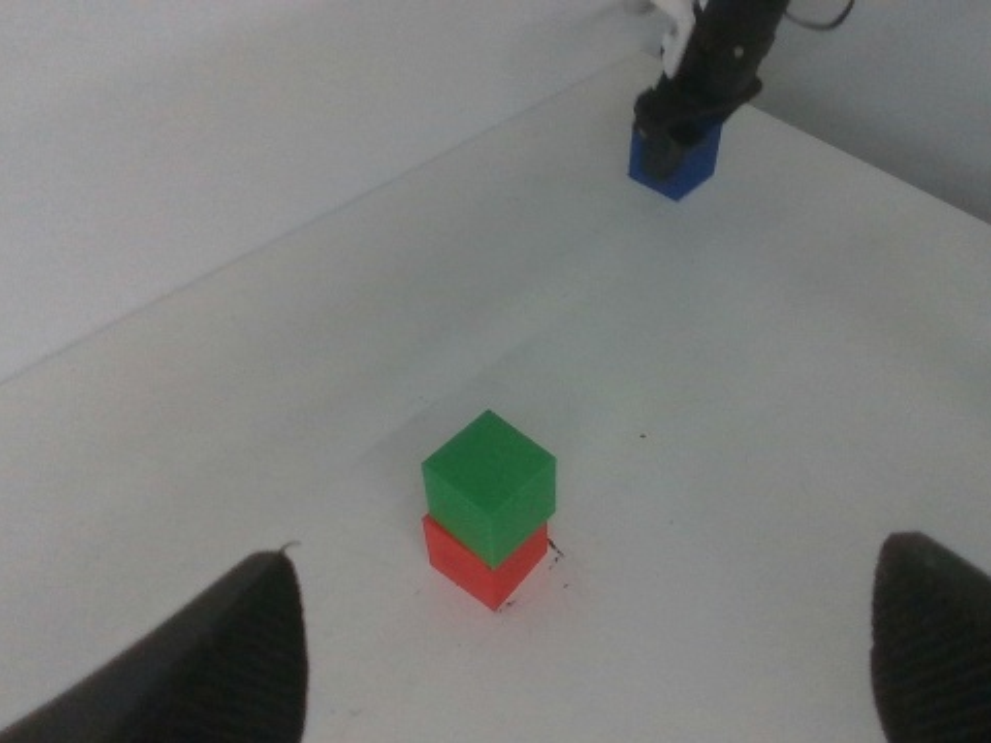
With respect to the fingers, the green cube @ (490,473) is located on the left.
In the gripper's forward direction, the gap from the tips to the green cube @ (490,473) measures 31.8 cm.
